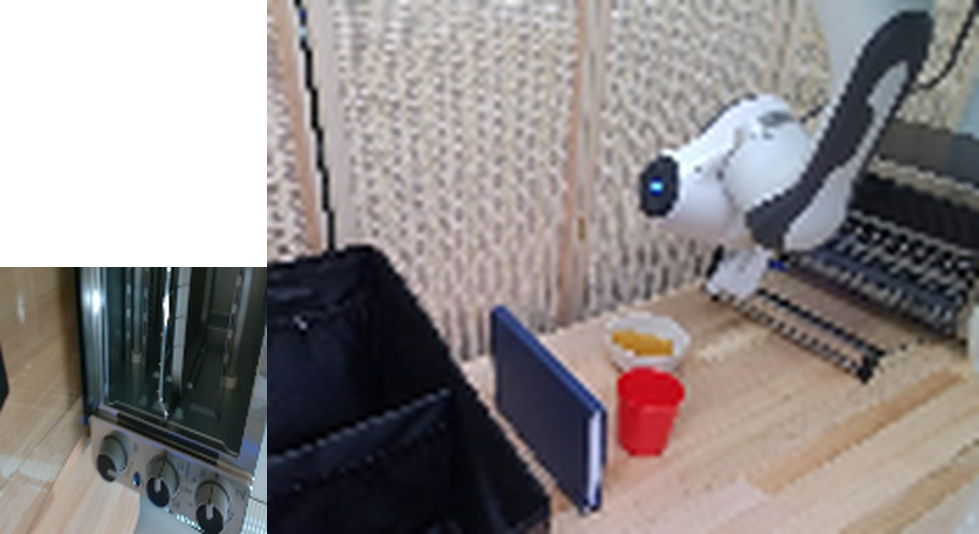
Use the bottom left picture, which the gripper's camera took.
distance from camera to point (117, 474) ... 309 millimeters
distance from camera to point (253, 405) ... 254 millimeters
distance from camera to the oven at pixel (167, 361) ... 322 millimeters
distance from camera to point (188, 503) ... 310 millimeters
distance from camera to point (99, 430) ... 328 millimeters
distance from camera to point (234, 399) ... 333 millimeters
